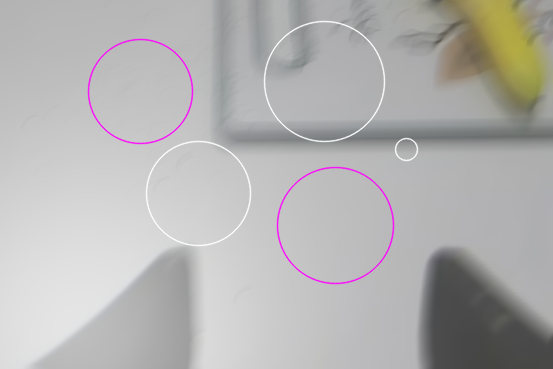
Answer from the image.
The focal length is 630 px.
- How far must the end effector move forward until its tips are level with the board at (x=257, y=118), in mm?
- 296 mm.
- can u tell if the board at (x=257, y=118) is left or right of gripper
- Hmm, left.
